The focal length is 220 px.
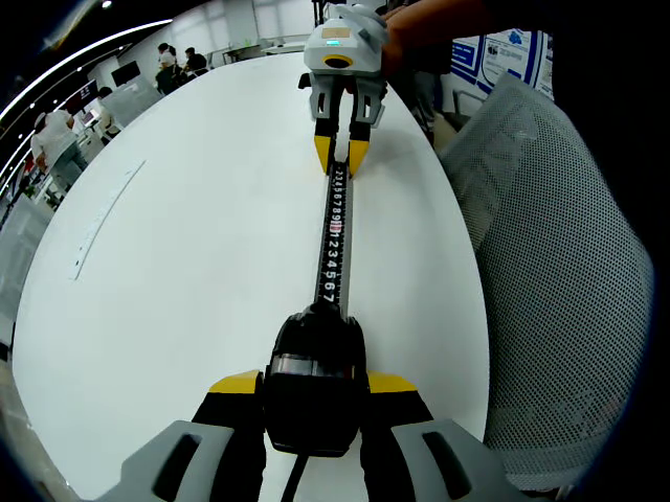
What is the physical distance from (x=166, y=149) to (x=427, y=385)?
0.593m

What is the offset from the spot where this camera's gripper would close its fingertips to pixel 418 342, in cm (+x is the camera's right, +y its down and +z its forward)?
(7.6, 0.6, 4.8)

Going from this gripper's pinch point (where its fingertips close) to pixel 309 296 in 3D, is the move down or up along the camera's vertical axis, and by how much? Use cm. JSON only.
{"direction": "up", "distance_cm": 3.2}

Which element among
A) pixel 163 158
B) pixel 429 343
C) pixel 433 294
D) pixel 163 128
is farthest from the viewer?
pixel 163 128

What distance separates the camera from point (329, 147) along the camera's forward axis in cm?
23.7

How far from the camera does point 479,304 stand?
0.570 feet

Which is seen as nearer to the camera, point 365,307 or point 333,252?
point 365,307

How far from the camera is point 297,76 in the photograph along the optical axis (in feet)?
1.762

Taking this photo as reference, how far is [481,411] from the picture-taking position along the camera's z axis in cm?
12.6

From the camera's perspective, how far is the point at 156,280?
7.86 inches

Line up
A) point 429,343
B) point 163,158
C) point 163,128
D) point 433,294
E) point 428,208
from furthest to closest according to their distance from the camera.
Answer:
point 163,128 → point 163,158 → point 428,208 → point 433,294 → point 429,343

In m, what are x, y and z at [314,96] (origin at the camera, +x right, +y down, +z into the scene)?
(-0.009, -0.203, 0.212)

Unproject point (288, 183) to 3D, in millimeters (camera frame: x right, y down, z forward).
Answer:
(-41, -99, 255)

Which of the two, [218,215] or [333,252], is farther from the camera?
[218,215]

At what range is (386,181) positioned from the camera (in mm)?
252

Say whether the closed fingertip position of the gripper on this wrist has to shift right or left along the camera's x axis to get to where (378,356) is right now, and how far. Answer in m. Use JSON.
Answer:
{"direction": "right", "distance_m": 0.041}

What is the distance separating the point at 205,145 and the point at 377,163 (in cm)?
30.7

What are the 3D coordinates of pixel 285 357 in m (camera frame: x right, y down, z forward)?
(-0.016, 0.040, 0.090)

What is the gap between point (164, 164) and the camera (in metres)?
0.319

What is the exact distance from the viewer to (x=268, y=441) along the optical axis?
0.413ft

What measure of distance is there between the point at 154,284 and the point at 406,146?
1.287ft

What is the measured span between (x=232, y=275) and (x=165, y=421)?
0.545 feet

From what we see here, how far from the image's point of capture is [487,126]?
0.192 m

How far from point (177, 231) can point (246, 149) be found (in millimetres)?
172

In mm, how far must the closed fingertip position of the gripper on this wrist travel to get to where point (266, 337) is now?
74

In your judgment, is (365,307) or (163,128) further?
(163,128)

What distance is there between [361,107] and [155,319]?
0.320 metres
